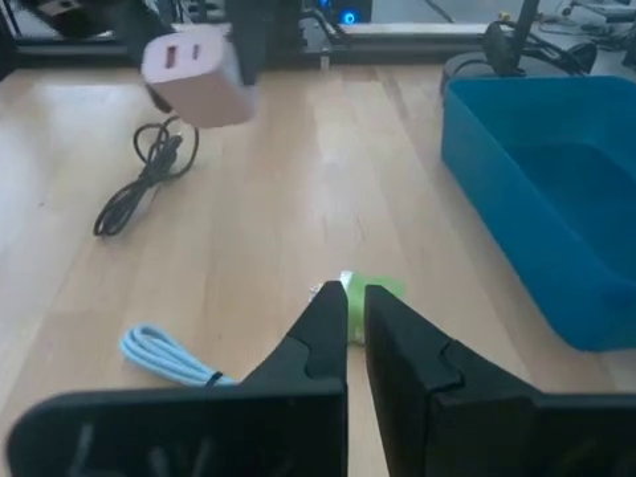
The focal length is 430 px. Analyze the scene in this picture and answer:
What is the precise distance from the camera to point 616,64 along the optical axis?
9.919ft

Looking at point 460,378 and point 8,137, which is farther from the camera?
point 8,137

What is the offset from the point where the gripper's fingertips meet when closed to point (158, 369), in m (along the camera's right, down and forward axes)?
(-0.097, 0.051, 0.118)

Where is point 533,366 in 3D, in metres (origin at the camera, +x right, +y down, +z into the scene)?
(0.124, 0.074, 0.244)

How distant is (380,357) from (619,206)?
14.60 inches

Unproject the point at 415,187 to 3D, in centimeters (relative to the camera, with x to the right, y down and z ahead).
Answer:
(8.5, -4.5, 37.4)

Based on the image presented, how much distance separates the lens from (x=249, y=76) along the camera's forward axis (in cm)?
21.8

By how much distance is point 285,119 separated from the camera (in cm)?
46.6

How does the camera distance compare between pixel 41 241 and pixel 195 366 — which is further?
pixel 41 241

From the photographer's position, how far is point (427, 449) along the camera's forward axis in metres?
0.062

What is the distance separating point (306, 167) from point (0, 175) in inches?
10.59

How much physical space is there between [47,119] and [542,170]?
0.506 m

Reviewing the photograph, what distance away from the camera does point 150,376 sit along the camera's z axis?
9.36 inches

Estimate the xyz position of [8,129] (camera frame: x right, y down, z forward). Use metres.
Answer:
(-0.316, -0.112, 0.443)

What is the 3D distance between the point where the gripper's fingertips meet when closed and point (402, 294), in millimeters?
180

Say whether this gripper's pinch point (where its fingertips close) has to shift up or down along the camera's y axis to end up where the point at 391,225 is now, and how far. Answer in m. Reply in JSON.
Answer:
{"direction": "up", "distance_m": 0.028}

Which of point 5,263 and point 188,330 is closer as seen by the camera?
point 188,330

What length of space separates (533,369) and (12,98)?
585mm

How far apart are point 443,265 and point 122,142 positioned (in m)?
0.327

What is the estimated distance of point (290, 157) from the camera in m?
0.409

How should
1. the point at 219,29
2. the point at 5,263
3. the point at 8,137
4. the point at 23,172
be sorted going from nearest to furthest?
the point at 219,29 → the point at 5,263 → the point at 23,172 → the point at 8,137

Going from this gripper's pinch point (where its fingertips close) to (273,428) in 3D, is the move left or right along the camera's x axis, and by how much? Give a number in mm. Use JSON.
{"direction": "left", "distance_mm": 17}

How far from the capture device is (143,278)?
292mm

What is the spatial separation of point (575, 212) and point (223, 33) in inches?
12.12

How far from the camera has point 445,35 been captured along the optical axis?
2.108 feet

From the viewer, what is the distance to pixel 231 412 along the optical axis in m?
0.035

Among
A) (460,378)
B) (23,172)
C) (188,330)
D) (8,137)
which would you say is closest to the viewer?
(460,378)
